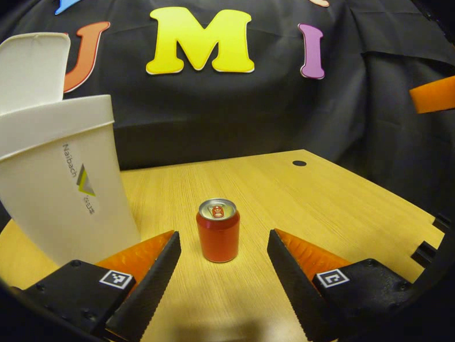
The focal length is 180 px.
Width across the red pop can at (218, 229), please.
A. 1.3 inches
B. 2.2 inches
B

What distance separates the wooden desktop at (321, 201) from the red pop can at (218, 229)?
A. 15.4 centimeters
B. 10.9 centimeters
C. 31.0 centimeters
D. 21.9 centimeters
C

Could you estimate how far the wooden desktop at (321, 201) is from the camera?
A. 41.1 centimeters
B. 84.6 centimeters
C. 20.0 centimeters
A

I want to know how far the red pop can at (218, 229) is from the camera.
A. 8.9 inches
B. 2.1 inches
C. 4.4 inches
A

